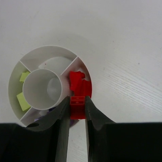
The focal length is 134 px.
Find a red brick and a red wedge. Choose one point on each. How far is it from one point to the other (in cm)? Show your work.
Red brick: at (77, 108), depth ≈ 13.1 cm
Red wedge: at (85, 88), depth ≈ 23.5 cm
Difference in the image plane ≈ 1.7 cm
Depth difference = 23.5 − 13.1 = 10.4 cm
Total distance = √(difference in the image plane² + depth difference²) = √(1.7² + 10.4²) = 10.5 cm
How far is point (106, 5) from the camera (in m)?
0.313
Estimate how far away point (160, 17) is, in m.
0.296
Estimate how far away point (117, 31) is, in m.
0.306
